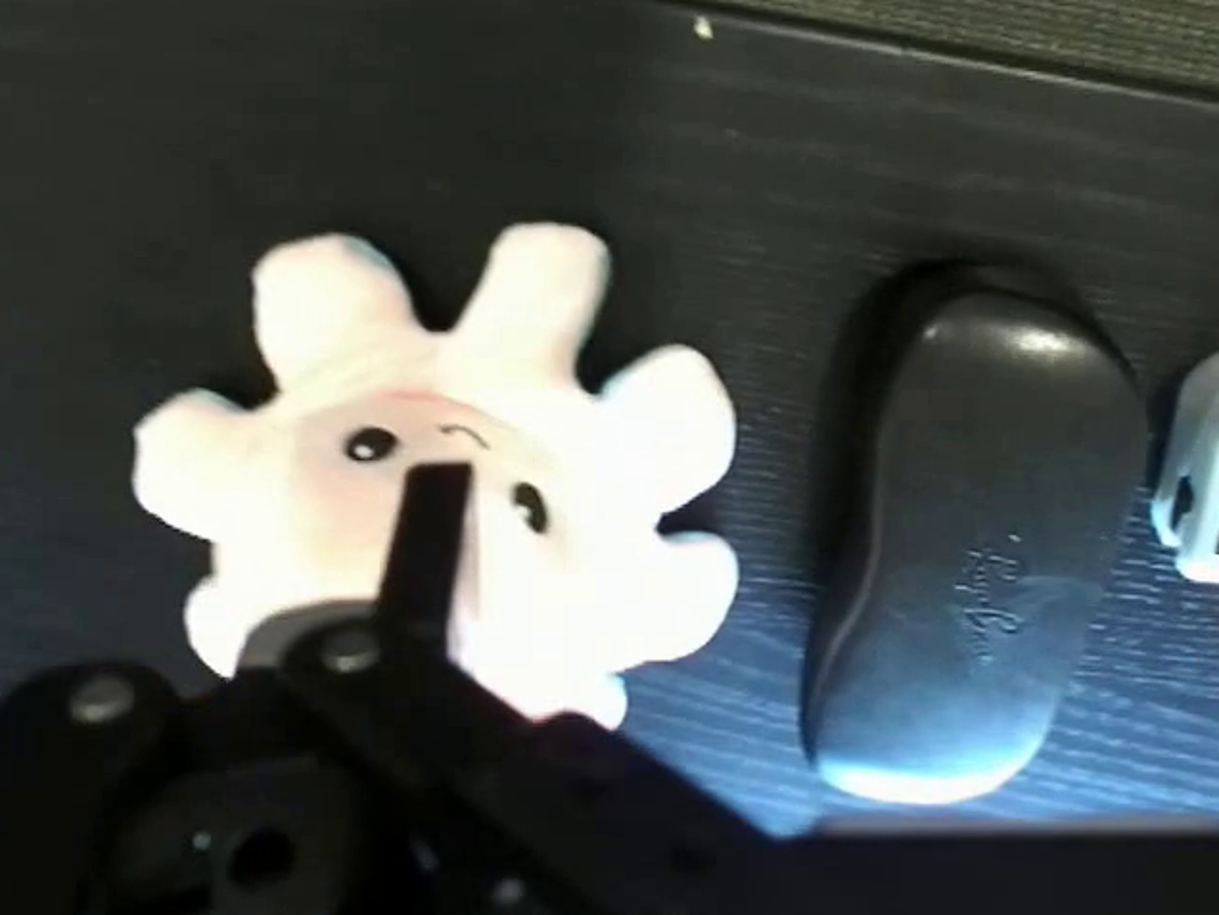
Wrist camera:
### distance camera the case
15.5 inches.

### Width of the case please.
I'd estimate 3.0 inches.

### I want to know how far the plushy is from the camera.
It's about 15.6 inches away.

